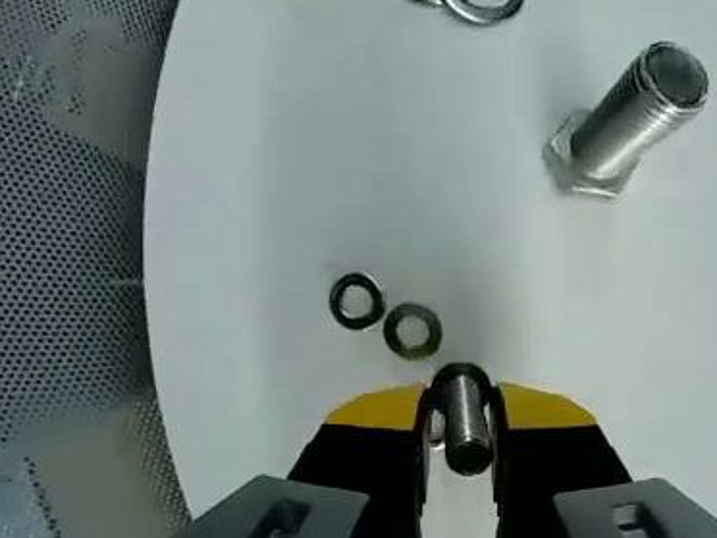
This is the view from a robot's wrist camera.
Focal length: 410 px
Estimate depth: the surface at (212,116). Reply in plain English.
Answer: I'd estimate 163 mm.
Who is nearer to the camera, the surface at (473,290) or the surface at (162,380)? Reply in plain English.
Answer: The nearer one is the surface at (473,290).
Quick check: how far is the surface at (212,116) from the surface at (473,290)? Reply in plain English.
Answer: 130 mm or so.
please estimate depth for the surface at (428,45)
Reply in plain English.
Answer: Close to 143 mm.
